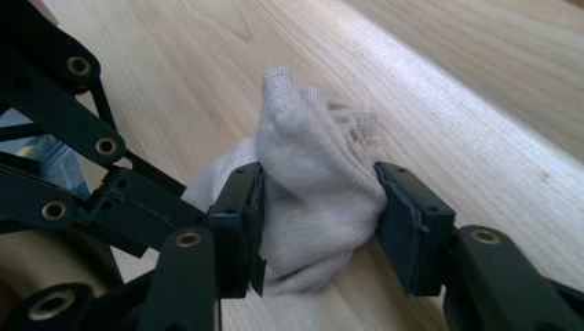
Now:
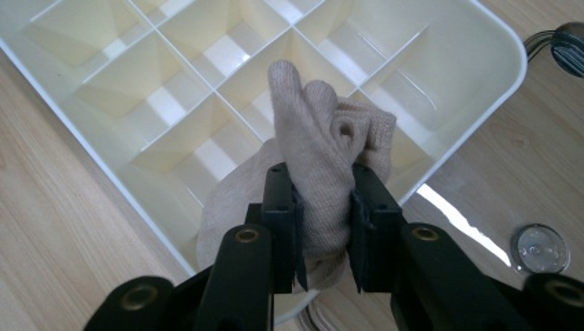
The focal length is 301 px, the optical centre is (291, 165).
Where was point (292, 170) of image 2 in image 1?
moved
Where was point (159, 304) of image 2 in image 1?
on the gripper
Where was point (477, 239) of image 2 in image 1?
out of view
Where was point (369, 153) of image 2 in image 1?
moved
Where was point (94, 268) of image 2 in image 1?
[405, 165]
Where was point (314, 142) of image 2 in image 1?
moved
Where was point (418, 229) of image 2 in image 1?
on the gripper
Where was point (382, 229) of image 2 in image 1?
on the gripper
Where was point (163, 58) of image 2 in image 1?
out of view
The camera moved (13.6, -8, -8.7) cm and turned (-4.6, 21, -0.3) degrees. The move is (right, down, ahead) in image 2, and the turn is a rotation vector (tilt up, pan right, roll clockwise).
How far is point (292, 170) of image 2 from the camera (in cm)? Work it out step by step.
Same point in image 1: it moved, so can't triangulate
Depth by eye ≈ 8.5 cm
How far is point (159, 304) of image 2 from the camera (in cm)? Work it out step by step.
Same point in image 1: it moves with the camera, so can't triangulate
Depth by eye ≈ 5.2 cm
